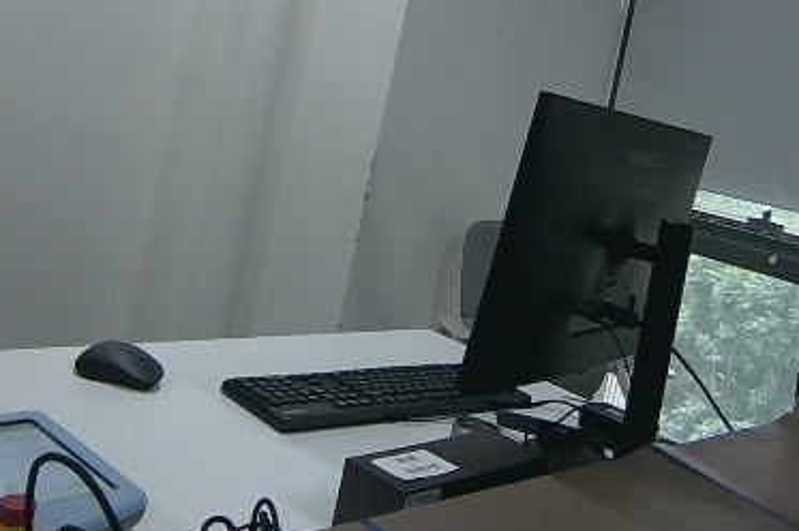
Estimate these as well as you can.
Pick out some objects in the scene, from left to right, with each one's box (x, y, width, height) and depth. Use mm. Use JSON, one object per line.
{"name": "black computer mouse", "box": [75, 340, 90, 52], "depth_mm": 1190}
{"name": "black keyboard", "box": [221, 364, 310, 69], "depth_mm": 1306}
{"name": "black computer monitor", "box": [461, 92, 250, 353], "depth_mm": 1142}

